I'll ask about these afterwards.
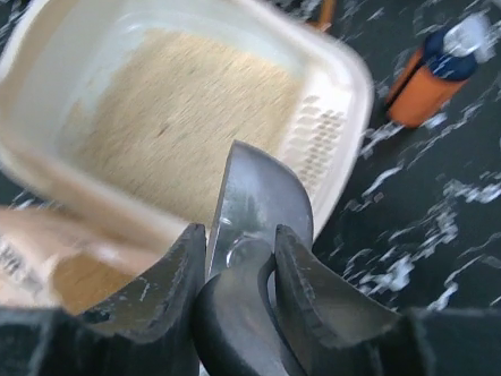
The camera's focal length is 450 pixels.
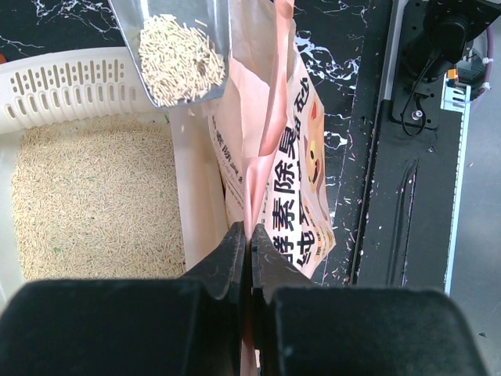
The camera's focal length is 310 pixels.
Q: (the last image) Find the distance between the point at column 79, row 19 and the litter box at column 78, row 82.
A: around 17.8 centimetres
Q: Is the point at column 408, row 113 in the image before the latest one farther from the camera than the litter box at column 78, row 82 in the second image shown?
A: yep
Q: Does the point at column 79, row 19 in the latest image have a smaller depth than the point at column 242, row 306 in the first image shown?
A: nope
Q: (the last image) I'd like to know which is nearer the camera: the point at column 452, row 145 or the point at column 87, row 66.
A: the point at column 87, row 66
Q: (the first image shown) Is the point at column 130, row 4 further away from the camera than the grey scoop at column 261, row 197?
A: yep
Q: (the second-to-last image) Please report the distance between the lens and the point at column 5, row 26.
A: around 58.5 centimetres
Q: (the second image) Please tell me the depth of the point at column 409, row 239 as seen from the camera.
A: around 41.4 centimetres
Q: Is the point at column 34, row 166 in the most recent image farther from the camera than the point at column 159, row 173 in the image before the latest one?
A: nope
